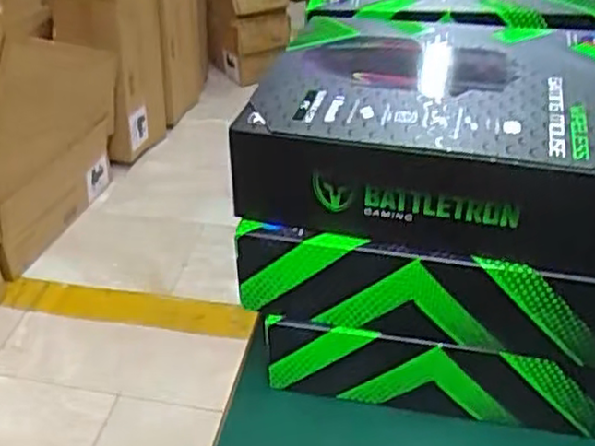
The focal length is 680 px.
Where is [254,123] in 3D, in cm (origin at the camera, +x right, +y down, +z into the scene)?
(-2.1, -4.7, 32.3)

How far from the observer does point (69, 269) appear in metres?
1.559

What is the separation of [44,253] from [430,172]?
1426 mm

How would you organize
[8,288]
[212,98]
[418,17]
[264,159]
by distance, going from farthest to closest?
1. [212,98]
2. [8,288]
3. [418,17]
4. [264,159]

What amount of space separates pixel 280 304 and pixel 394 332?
0.197 feet

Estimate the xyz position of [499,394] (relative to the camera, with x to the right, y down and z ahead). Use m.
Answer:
(0.105, 0.090, 0.366)

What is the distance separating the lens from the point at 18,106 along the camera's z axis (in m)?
1.374

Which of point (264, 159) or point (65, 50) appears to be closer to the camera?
point (264, 159)

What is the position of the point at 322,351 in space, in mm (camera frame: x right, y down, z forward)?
(13, 70, 372)

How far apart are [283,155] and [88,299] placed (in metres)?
1.301

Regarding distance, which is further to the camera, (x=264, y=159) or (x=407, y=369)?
(x=407, y=369)

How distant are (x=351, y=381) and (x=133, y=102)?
1.558 meters

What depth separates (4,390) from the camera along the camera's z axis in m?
1.305

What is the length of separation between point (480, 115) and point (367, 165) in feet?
0.184

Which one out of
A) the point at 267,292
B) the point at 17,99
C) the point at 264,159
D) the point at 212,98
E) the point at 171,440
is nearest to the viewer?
the point at 264,159

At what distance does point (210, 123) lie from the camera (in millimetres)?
2128

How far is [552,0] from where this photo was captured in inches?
17.53

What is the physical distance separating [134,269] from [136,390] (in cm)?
32.4

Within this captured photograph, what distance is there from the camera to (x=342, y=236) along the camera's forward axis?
0.335 m

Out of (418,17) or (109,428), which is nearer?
(418,17)

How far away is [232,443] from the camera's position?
36.6cm

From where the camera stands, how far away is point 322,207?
0.332m

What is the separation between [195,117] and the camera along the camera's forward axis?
2213 mm
